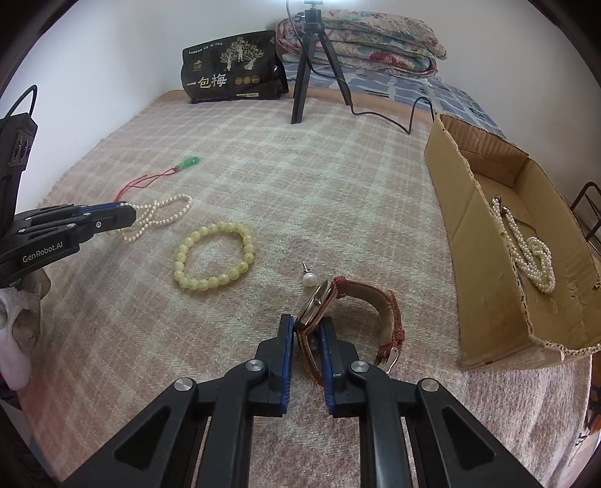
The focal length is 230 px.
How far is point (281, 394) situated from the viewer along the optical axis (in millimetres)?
65

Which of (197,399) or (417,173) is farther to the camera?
(417,173)

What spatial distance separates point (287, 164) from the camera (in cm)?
21.9

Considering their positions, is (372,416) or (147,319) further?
(147,319)

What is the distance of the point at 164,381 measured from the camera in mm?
108

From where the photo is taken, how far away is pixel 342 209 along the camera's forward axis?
181 mm

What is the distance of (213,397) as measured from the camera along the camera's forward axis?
2.46 inches

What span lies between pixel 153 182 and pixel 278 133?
167 millimetres

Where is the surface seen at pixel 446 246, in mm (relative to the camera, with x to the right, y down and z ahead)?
(116, -12, 161)

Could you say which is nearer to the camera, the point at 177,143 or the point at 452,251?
the point at 452,251

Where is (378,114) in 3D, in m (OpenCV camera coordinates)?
(0.125, -0.238, 0.307)

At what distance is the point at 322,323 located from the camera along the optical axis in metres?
0.109

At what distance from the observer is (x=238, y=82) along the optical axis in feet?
1.109

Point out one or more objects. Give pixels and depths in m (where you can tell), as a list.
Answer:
- yellow bead bracelet [213, 255]
- pearl earring [308, 278]: 0.142 m
- wristwatch [323, 300]: 0.111 m
- open cardboard box [485, 240]: 0.103 m

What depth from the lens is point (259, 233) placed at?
16.8 centimetres

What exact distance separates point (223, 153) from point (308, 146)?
9.9 centimetres

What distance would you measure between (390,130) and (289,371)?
0.334 metres

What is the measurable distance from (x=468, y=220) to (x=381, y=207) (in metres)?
0.076
